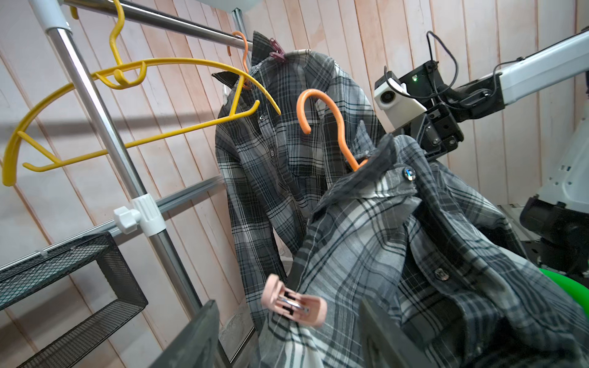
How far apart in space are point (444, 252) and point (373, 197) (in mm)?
109

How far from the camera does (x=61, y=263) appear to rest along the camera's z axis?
0.267 meters

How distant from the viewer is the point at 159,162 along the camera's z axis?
0.528m

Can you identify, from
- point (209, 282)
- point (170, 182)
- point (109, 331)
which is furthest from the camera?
point (209, 282)

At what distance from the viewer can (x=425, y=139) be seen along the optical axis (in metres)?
0.304

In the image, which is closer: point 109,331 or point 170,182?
point 109,331

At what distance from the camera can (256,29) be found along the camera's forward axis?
32.52 inches

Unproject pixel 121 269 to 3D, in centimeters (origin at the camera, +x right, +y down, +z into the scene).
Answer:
(-26.3, 11.9, 32.3)

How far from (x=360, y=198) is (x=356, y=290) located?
3.13 inches

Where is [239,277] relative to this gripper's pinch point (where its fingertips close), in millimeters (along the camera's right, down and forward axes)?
(-164, 226, 585)

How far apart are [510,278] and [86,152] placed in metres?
0.664

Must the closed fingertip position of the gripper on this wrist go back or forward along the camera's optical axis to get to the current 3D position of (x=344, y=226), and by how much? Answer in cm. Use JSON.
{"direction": "forward", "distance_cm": 10.1}

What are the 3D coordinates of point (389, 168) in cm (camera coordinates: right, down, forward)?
(9.5, -1.8, 19.6)

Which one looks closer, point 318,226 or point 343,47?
point 318,226

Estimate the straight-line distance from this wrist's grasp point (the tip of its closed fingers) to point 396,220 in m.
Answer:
0.149

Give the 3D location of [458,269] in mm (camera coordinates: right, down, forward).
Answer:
(173, 77, 211)

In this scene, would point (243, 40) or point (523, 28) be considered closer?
point (243, 40)

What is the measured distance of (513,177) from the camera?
0.653 meters

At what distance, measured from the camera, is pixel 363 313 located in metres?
0.089

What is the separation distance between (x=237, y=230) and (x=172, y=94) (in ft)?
1.329

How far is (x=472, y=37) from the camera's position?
60.2cm

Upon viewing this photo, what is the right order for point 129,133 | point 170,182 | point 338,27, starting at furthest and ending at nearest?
point 338,27 > point 170,182 > point 129,133

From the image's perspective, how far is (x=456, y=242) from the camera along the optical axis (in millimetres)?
209

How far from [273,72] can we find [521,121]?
742mm

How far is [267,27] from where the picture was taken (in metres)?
0.812

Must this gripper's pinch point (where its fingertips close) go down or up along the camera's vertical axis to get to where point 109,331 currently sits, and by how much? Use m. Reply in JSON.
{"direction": "down", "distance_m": 0.143}

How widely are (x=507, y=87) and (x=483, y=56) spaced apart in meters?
0.442
